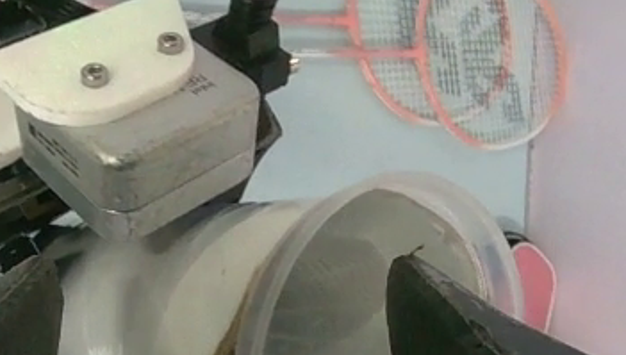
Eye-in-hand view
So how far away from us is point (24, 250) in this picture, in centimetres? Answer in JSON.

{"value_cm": 22.9}

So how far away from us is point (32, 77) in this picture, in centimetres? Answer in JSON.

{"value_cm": 15.3}

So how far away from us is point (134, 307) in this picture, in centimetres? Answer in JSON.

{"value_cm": 18.5}

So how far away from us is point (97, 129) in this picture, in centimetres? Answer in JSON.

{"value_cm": 14.9}

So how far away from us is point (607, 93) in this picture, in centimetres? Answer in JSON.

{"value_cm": 85.8}

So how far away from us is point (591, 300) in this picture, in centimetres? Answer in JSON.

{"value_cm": 82.2}

